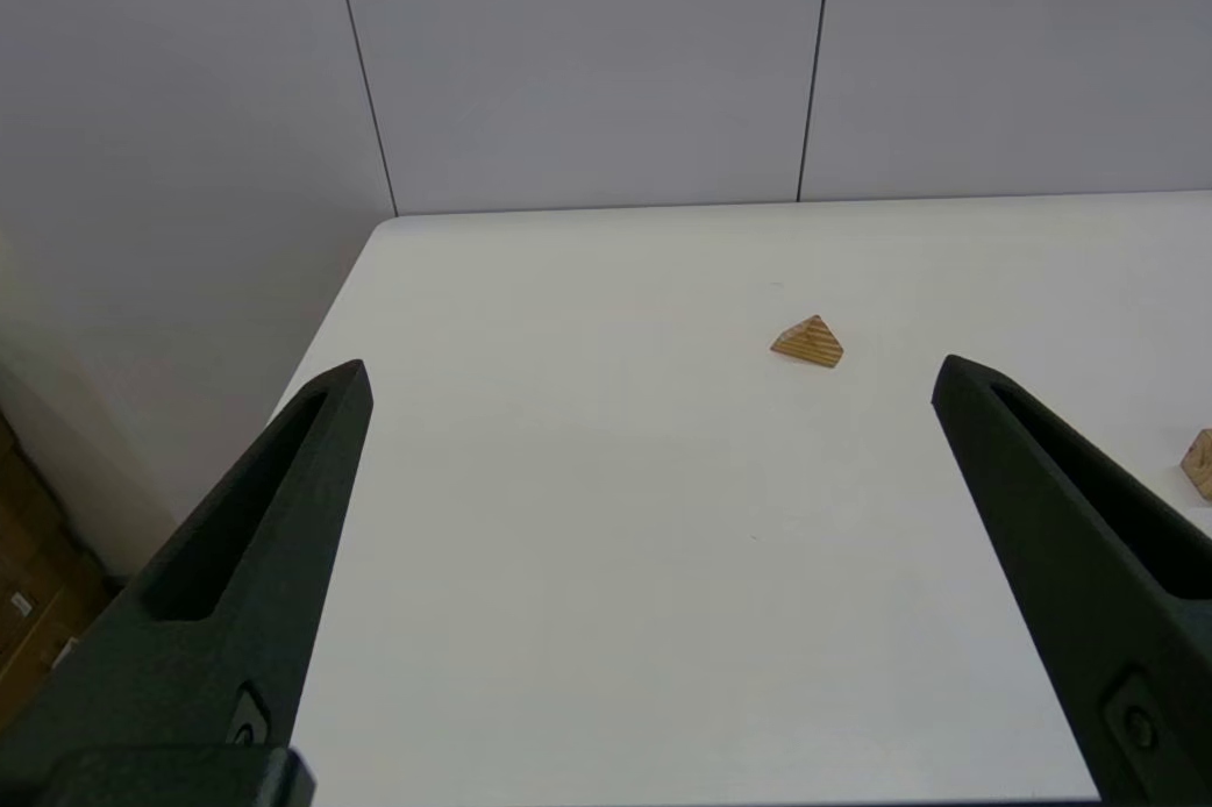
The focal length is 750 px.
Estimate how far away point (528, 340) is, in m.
0.562
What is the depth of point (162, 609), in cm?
7.8
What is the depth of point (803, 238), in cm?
67.1
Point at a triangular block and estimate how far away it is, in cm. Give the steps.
Position in the image: (807, 341)
Opposite edges: (786, 330), (841, 346)
Apparent span = sqrt((841 - 786)^2 + (346 - 330)^2) = 57 px
Real span: about 4.0 cm
Distance = focal length * real span / apparent span = 750 * 4.0 / 57 = 52.6 cm
